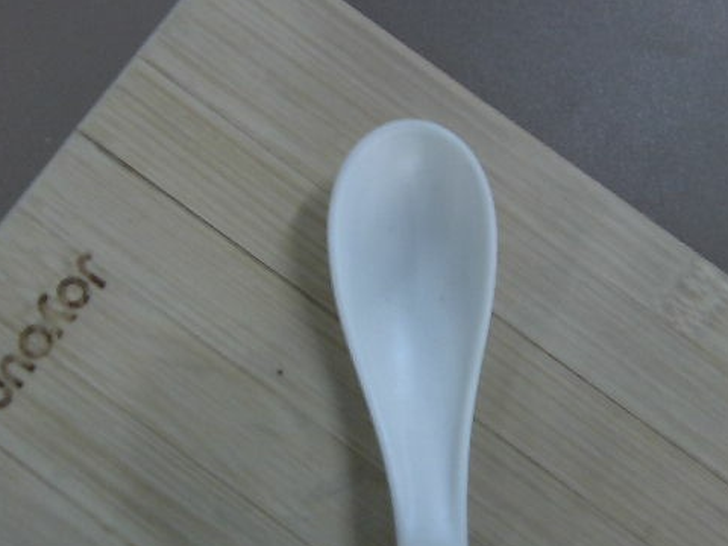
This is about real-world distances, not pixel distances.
### Any idea how far the spot at pixel [475, 543] is from the spot at pixel [389, 109]?
105 millimetres.

### Find the real distance, not the image one, between the spot at pixel [648, 105] and the spot at pixel [590, 473].
94 millimetres.

### What's the z-distance of the spot at pixel [475, 543] from the camera?
164 millimetres.

### Checking: how far is the spot at pixel [648, 105] from my camera right now?
180 millimetres.

### Say how far the spot at pixel [674, 375] is from the spot at pixel [493, 251].
55 millimetres.

